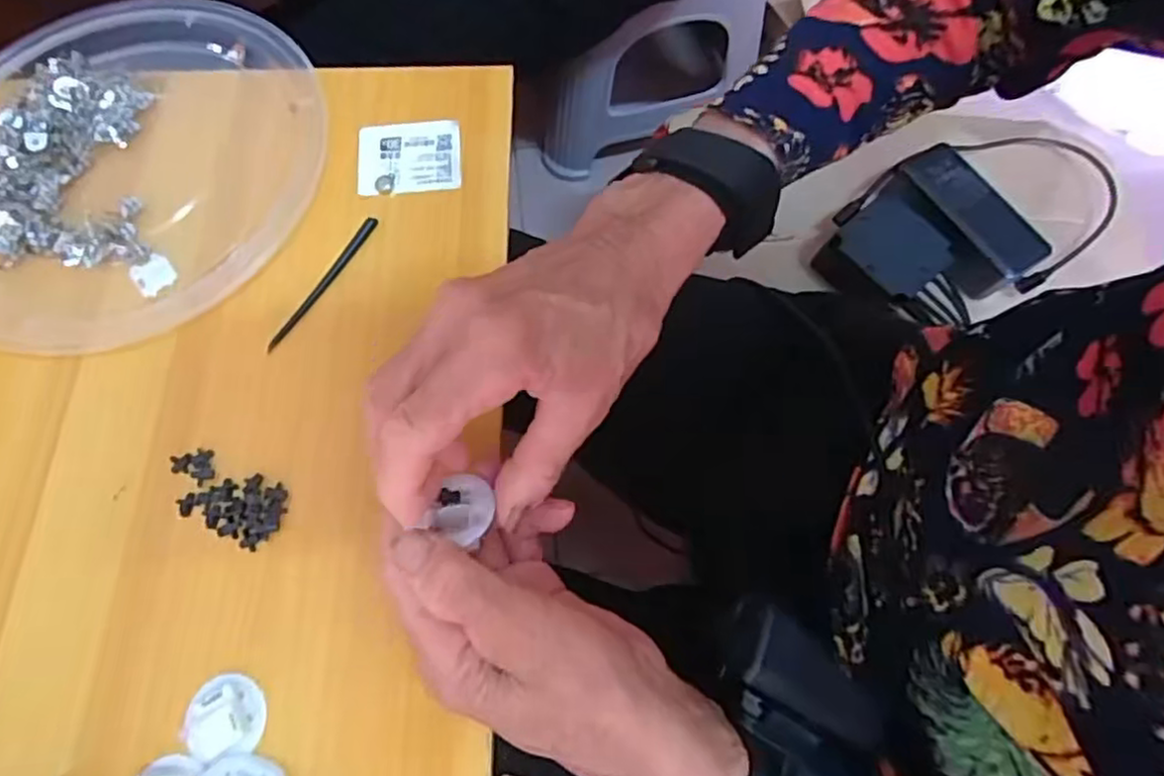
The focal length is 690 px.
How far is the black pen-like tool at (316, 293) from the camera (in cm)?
36.1
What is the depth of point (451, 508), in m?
0.262
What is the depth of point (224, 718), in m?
0.271
